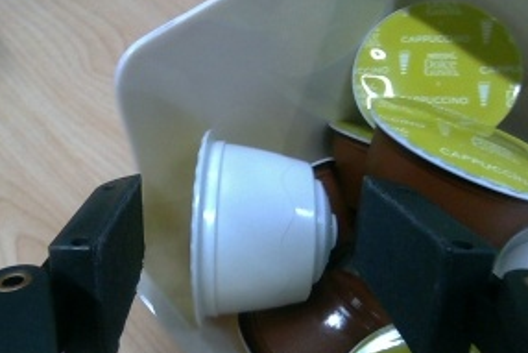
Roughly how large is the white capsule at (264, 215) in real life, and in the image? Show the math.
Actual span: about 3.6 cm
Endpoints: (264, 150), (264, 309)
Apparent span = 309 - 150 = 159 px
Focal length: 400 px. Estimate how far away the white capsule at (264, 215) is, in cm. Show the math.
Depth = focal length * actual span / apparent span = 400 * 3.6 / 159 = 9.1 cm
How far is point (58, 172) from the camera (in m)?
0.215
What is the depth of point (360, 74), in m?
0.147
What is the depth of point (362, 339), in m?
0.102
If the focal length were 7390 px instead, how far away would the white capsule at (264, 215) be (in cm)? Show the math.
Depth = focal length * actual span / apparent span = 7390 * 3.6 / 159 = 167.3 cm
